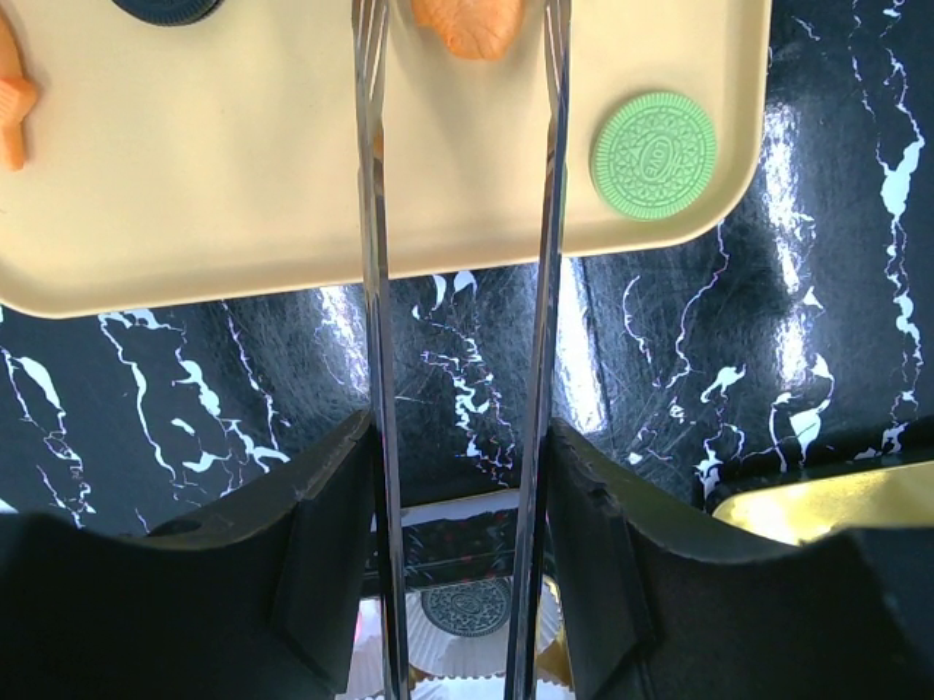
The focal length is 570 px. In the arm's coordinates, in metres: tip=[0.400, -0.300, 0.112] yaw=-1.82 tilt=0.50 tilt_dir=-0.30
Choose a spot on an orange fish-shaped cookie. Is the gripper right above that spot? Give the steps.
Orange fish-shaped cookie: pixel (475, 28)
Where the gripper would land: (459, 316)
Gap right in the picture ≈ 0.004 m
Gap up in the picture ≈ 0.104 m
Picture right, in the arm's axes = (cos(yaw), sin(yaw)) = (cos(-1.82), sin(-1.82)) = (-0.247, -0.969)
Picture up, in the arm's axes = (-sin(yaw), cos(yaw)) = (0.969, -0.247)
Move = gap right · picture right + gap up · picture up = 0.004 · (-0.247, -0.969) + 0.104 · (0.969, -0.247) = (0.100, -0.030) m
Goal = tip + move = (0.400, -0.300) + (0.100, -0.030) = (0.500, -0.330) m
Length of the move = √(0.100² + (-0.030)²) = 0.104 m
Lined up (within 0.02 m)? 0.104 ≥ 0.02, so no
